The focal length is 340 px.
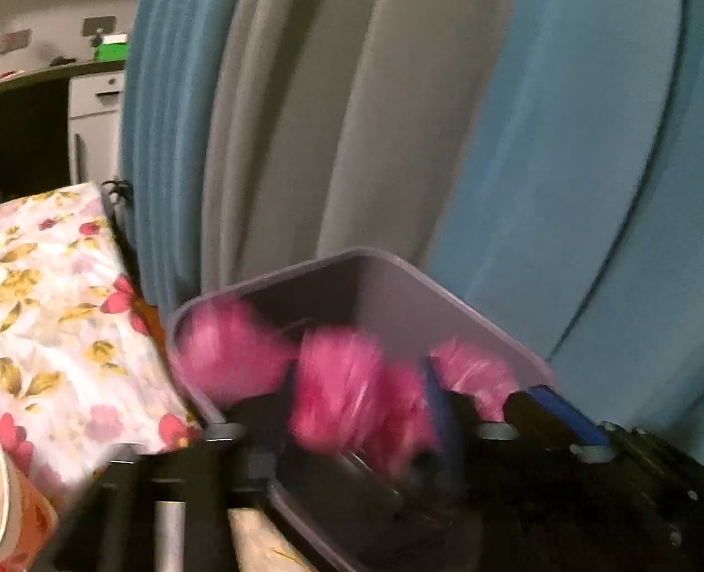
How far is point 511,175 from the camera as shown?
9.82 inches

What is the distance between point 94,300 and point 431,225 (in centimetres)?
32.6

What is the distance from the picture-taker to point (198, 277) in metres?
0.52

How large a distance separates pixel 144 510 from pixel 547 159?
0.29 m

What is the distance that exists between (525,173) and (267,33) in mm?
264

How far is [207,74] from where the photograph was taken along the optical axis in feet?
1.08

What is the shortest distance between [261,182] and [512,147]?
0.26m

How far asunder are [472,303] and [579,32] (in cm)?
25.9

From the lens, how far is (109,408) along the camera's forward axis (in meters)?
0.17

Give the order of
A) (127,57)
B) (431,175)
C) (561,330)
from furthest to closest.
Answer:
(127,57) > (431,175) > (561,330)

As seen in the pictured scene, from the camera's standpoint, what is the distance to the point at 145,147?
2.207 ft

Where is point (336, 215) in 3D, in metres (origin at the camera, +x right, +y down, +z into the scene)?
(-0.015, -0.069, 0.329)

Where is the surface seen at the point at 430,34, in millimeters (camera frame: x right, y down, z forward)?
(63, -207, 218)

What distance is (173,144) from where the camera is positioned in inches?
19.73

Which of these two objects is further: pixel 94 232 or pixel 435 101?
pixel 94 232

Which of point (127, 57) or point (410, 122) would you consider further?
point (127, 57)

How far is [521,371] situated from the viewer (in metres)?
0.26

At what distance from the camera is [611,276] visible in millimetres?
201

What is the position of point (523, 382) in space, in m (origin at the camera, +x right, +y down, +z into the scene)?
(0.150, 0.085, 0.263)

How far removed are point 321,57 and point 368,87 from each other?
0.07 meters

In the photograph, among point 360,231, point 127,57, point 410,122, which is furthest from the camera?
point 127,57

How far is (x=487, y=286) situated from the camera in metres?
0.29

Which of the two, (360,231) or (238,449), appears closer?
(238,449)
